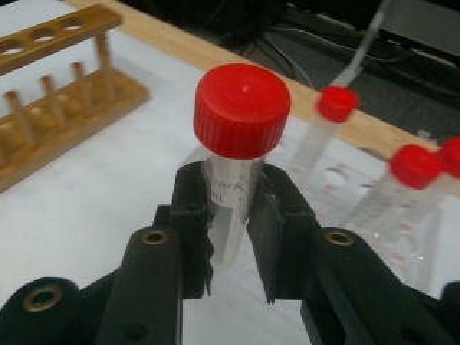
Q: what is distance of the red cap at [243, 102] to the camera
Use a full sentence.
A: Judging by eye, the red cap at [243, 102] is 2.1 inches from the camera.
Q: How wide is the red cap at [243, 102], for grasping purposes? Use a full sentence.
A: The real-world width of the red cap at [243, 102] is close to 0.6 inches.
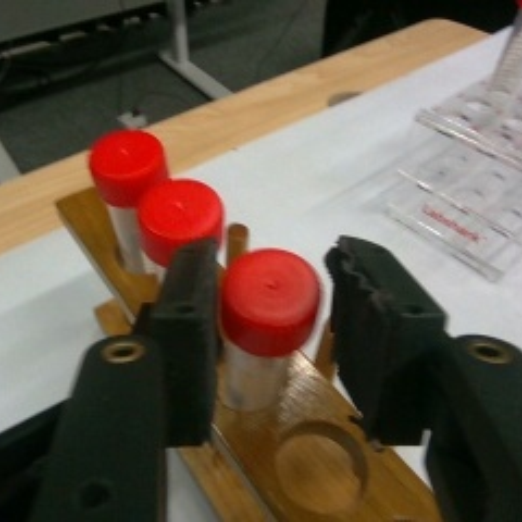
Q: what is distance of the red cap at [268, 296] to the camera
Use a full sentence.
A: Judging by eye, the red cap at [268, 296] is 3.3 inches from the camera.
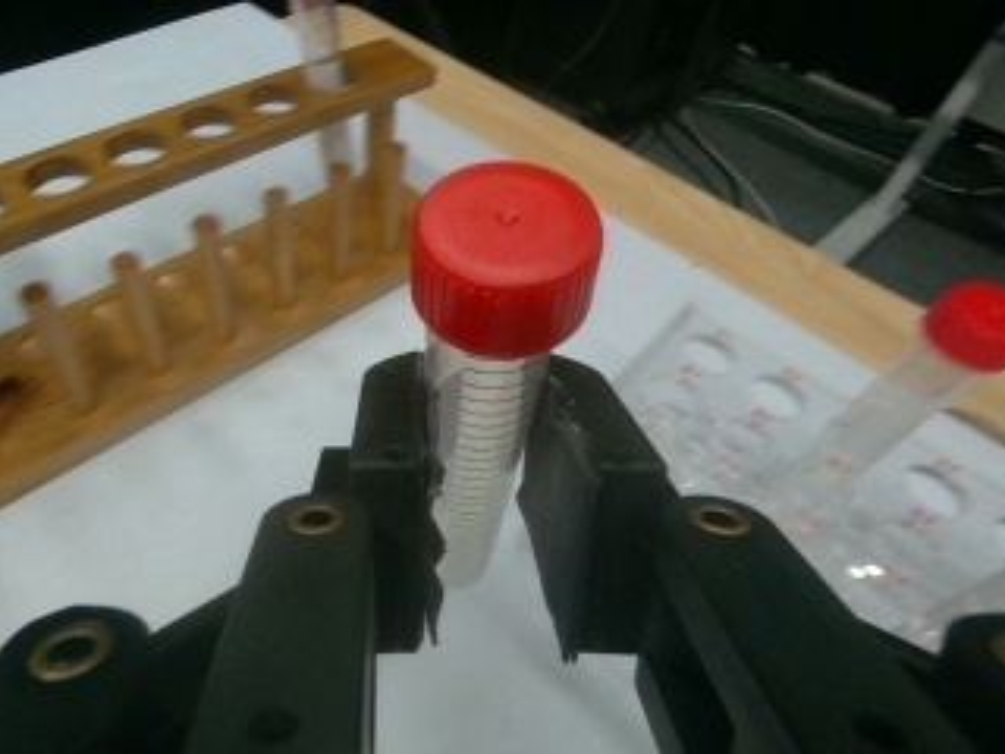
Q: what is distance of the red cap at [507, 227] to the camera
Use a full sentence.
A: Judging by eye, the red cap at [507, 227] is 2.3 inches from the camera.
